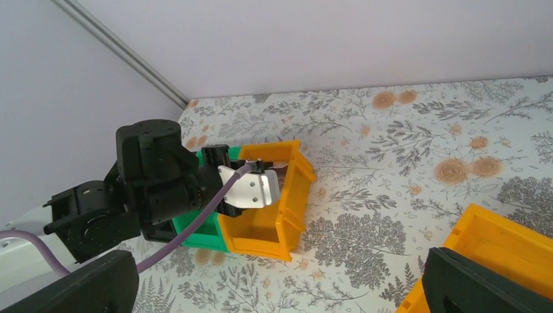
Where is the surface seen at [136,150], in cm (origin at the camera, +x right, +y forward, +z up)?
(-15.3, 33.8, 0.7)

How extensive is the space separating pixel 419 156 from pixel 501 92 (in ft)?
0.474

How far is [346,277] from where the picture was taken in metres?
0.425

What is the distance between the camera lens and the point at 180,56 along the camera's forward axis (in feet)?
2.474

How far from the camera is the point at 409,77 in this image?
0.530m

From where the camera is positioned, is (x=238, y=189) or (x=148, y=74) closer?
(x=238, y=189)

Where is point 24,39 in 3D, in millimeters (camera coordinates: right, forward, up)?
(-543, 662, 252)

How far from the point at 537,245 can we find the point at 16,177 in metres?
0.892

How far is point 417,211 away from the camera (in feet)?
1.374

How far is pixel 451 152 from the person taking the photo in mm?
436

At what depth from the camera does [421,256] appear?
38.8 centimetres

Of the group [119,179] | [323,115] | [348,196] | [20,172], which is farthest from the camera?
[20,172]

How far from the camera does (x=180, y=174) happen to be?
38.0 cm

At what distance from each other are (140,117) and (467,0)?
2.610 ft

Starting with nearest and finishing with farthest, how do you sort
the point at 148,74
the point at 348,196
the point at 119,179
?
the point at 119,179 < the point at 348,196 < the point at 148,74

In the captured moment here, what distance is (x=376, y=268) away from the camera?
41.0 centimetres

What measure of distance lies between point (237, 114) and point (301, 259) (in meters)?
0.413

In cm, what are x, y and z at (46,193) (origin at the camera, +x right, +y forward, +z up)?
(-53.4, 71.4, -8.5)

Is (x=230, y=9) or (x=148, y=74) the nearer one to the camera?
(x=230, y=9)

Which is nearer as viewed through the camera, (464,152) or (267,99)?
(464,152)

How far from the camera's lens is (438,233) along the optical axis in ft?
1.284

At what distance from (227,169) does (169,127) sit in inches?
3.72

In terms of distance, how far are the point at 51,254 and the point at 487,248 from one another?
465 millimetres
